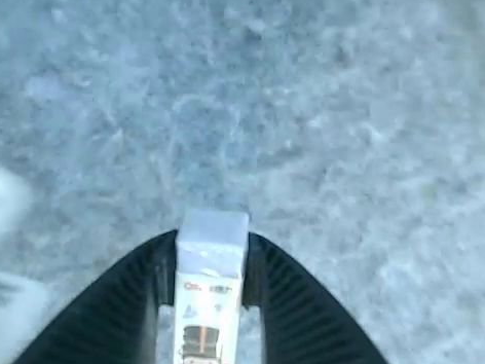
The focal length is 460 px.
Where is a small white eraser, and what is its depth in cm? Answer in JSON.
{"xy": [206, 284], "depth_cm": 11.6}
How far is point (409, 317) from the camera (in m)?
0.18
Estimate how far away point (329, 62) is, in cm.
13.6
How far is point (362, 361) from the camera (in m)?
0.08
